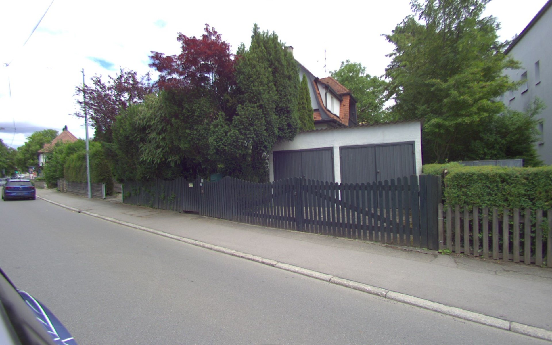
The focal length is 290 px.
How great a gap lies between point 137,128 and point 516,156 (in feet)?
47.3

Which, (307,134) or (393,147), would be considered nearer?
(393,147)

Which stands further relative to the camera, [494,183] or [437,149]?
[437,149]

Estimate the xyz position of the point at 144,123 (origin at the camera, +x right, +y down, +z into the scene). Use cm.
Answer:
(-461, -170, 1041)

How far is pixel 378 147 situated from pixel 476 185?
5021mm

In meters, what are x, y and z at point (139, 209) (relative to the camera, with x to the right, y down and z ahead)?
(-5.76, 1.61, 12.50)

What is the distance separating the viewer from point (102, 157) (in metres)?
17.7

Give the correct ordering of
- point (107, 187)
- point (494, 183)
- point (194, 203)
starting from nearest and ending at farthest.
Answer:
point (494, 183) < point (194, 203) < point (107, 187)

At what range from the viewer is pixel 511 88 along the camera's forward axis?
9884 mm

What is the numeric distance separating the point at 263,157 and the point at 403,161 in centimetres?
468

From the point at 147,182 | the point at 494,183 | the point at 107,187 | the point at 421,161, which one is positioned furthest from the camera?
the point at 107,187

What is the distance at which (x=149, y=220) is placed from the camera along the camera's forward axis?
965 centimetres

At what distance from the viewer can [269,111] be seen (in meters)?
8.53

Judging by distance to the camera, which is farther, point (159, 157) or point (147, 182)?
point (147, 182)

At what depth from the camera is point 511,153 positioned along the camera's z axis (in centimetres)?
1098

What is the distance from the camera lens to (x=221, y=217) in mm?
9073

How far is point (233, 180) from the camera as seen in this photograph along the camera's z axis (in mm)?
8584

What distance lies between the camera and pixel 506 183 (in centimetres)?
439

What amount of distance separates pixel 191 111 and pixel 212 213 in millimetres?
3230

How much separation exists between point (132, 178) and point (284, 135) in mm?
8006

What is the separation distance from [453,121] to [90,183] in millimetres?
20186

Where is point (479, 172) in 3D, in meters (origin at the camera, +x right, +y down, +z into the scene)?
(3.35, 0.02, 4.61)

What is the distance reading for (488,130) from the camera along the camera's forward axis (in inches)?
436
